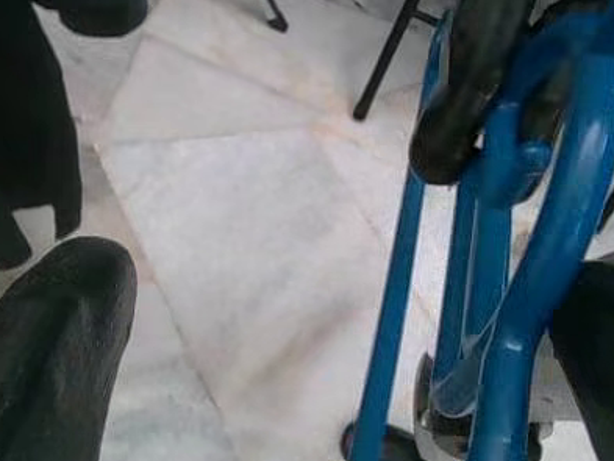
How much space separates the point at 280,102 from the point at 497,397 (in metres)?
0.962

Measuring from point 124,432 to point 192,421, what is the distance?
0.276 ft

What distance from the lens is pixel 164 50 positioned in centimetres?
104.9

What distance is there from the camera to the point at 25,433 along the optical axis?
0.061 meters

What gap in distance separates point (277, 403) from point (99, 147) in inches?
18.19

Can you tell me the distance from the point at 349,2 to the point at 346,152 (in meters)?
0.329

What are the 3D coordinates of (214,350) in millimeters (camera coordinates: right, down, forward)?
(-121, 157, 840)

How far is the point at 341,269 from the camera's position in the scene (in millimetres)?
915

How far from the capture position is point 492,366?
103 millimetres

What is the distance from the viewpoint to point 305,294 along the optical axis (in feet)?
2.922

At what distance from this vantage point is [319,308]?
88.5cm

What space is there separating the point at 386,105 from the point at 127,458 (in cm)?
66.1

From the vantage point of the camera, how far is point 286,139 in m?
1.001

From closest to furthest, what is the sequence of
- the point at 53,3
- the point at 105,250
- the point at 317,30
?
1. the point at 105,250
2. the point at 53,3
3. the point at 317,30

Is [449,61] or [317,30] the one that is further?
[317,30]

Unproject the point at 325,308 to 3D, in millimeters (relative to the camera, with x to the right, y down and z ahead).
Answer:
(25, 107, 886)

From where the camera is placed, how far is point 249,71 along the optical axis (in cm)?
105.2

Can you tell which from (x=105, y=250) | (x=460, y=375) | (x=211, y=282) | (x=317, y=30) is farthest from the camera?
(x=317, y=30)

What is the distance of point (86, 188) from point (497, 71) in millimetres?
848

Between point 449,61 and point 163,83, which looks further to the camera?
point 163,83

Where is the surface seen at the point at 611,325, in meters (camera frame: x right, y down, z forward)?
(0.040, 0.012, 0.086)

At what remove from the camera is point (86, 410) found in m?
0.077

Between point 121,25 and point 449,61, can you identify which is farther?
point 121,25
